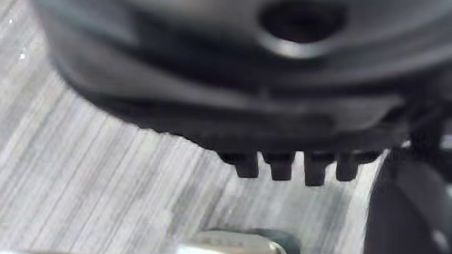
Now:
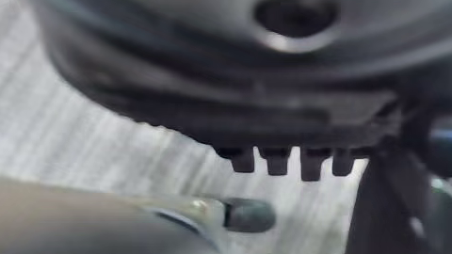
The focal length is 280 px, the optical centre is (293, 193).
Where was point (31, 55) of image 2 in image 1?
[65, 100]
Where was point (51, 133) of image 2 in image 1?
[81, 171]
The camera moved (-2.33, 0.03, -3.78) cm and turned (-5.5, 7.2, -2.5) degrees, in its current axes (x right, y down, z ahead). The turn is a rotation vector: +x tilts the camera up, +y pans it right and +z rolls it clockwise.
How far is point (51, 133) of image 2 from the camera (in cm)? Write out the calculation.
Same point in image 1: (81, 171)
Lens distortion: small
With the camera's turn undone = (81, 171) rotated by (5.5, -7.2, 2.5) degrees = (18, 128)
Parallax in x = 18 - 51 = -33 px
Pixels from centre = 18 - 293 = -275 px
Depth = (focal length * move right - pixels from centre * move ahead) / parallax = (280 * (-2.33) - (-275) * (-3.78)) / (-33) = (-652.4 - 1039.5) / (-33) = -1691.9 / (-33) = 51.3 cm
